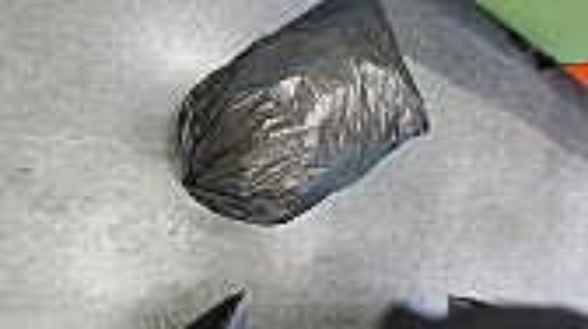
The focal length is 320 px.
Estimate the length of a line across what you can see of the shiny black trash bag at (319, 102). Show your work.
Physical size ≈ 33.8 cm
Opposite edges: (182, 185), (398, 55)
Size in pixels = √((398 − 182)² + (185 − 55)²) = 252 px
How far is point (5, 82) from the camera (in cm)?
44.1
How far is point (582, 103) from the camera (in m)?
1.07
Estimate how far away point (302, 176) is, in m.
0.38
